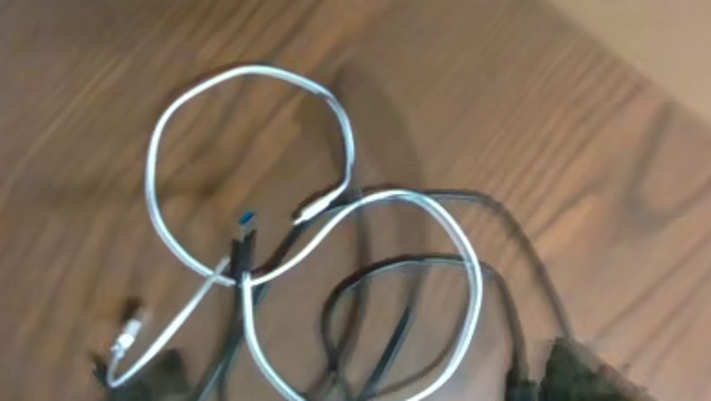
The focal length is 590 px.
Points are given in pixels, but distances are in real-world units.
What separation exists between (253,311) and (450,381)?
0.130 meters

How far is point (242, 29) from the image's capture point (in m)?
0.392

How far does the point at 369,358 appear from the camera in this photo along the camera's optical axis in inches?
14.38

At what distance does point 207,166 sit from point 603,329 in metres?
0.276

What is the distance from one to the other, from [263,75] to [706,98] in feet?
1.001

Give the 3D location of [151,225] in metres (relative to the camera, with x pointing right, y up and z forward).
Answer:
(-0.127, -0.016, 0.367)

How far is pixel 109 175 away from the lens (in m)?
0.369

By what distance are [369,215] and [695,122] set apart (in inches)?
9.45

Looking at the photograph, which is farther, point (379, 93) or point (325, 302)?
point (379, 93)

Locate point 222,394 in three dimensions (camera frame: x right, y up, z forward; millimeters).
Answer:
(-80, -117, 354)

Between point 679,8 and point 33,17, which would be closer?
point 33,17

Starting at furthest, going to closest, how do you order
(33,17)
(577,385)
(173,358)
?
1. (33,17)
2. (173,358)
3. (577,385)

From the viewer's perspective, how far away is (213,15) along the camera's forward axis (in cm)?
39.2

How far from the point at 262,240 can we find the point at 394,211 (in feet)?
0.284

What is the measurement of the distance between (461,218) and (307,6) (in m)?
0.177

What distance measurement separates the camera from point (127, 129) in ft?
1.230

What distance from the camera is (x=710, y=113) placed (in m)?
0.408

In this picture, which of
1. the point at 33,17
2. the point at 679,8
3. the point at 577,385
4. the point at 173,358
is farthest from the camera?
the point at 679,8

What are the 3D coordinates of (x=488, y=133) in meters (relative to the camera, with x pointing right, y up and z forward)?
(0.089, 0.045, 0.396)

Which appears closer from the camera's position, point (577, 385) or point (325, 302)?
point (577, 385)

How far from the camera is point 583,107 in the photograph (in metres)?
0.404

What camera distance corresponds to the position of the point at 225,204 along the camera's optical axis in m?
0.373

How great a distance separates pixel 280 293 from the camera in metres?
0.367
